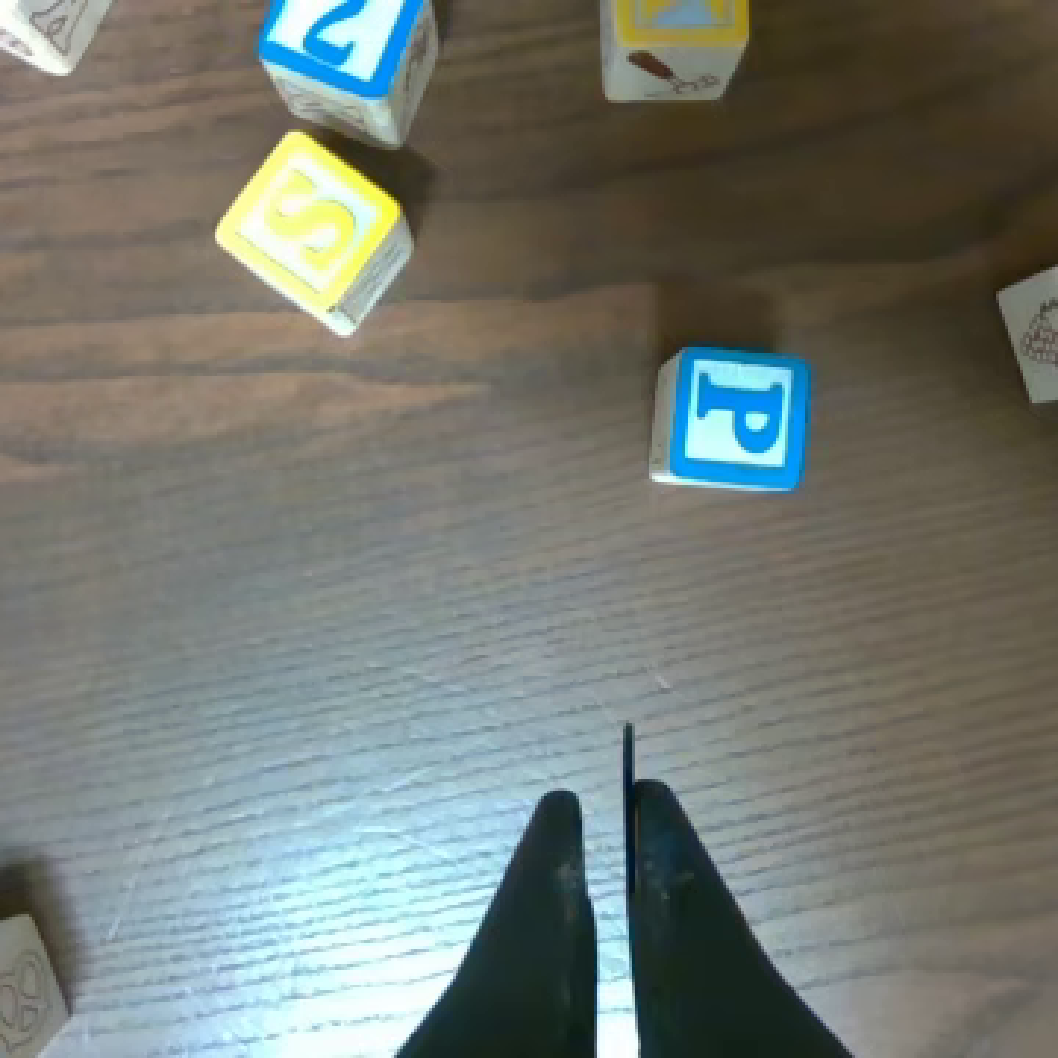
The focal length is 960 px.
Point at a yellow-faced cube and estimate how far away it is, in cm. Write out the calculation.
Location: (642, 69)
Opposite edges: (603, 51), (742, 51)
Apparent size = 742 - 603 = 139 px
Actual size ≈ 3.1 cm
Depth = focal length * actual size / apparent size = 960 * 3.1 / 139 = 21.4 cm
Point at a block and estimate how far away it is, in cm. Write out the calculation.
Location: (315, 233)
Opposite edges: (278, 288), (361, 178)
Apparent size = sqrt((361 - 278)^2 + (288 - 178)^2) = 138 px
Actual size ≈ 3.0 cm
Depth = focal length * actual size / apparent size = 960 * 3.0 / 138 = 20.9 cm
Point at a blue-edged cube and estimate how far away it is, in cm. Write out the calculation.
Location: (733, 395)
Opposite edges: (657, 413), (807, 425)
Apparent size = sqrt((807 - 657)^2 + (425 - 413)^2) = 150 px
Actual size ≈ 3.3 cm
Depth = focal length * actual size / apparent size = 960 * 3.3 / 150 = 21.1 cm
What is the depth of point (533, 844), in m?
0.082
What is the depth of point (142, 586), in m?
0.231
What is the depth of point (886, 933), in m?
0.246
